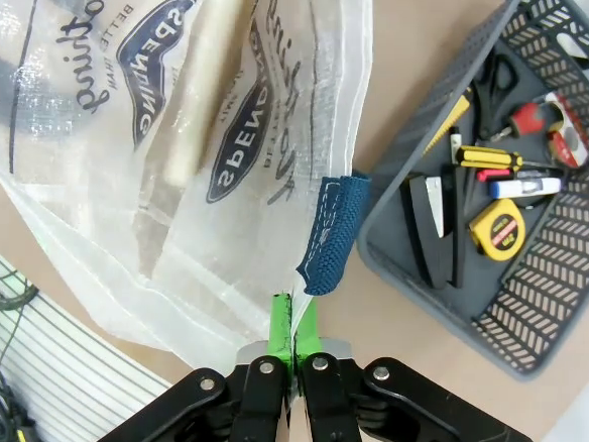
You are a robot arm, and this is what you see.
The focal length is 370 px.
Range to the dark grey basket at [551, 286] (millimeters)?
Around 304 millimetres.

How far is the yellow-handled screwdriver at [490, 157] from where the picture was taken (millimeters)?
Maybe 344 millimetres.

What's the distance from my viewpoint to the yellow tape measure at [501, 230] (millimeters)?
The depth is 357 millimetres.

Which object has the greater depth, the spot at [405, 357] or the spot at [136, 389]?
The spot at [136, 389] is farther.

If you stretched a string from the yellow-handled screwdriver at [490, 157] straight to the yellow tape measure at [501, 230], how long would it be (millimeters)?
My estimate is 80 millimetres.

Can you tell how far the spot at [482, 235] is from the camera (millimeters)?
Estimated at 356 millimetres.

